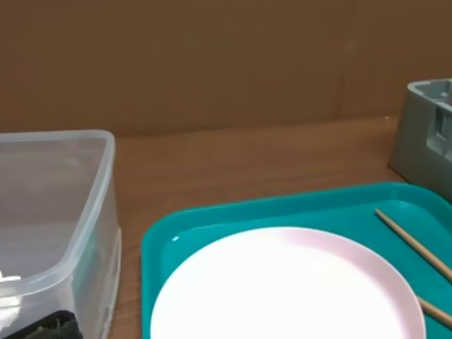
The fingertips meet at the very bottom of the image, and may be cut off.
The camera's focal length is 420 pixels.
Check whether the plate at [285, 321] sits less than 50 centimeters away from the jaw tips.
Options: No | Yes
Yes
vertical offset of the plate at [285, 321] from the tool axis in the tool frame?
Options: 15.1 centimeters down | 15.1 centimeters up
15.1 centimeters down
